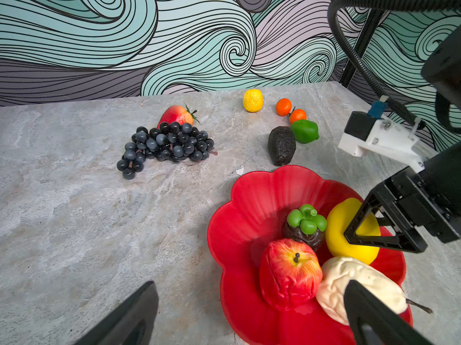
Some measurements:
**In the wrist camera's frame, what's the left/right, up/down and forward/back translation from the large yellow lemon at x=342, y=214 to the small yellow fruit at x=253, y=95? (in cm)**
left 11.6, up 24.2, forward 22.8

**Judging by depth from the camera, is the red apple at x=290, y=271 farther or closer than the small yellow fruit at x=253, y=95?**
closer

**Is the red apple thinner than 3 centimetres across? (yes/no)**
No.

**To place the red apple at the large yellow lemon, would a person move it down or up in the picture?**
up

